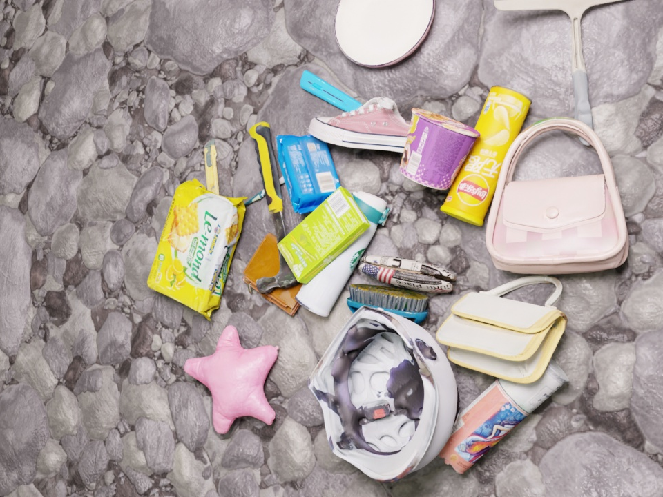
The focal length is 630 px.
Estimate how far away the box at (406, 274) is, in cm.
104.1
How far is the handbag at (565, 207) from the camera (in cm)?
94.0
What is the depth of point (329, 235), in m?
1.052
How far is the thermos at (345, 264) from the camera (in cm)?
109.4
